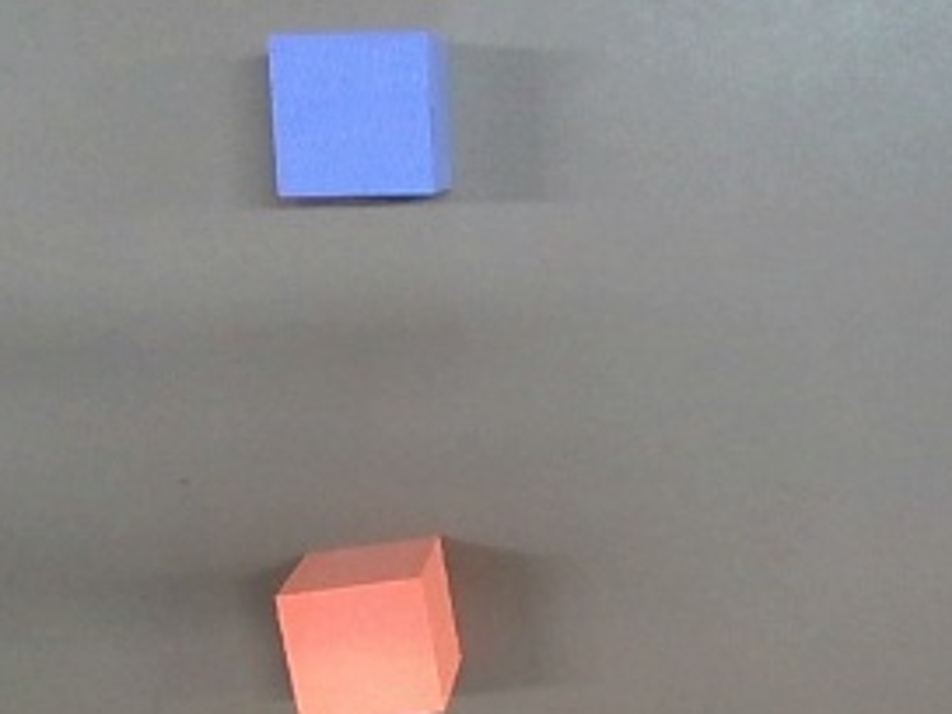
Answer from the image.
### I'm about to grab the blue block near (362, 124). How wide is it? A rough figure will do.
About 0.07 metres.

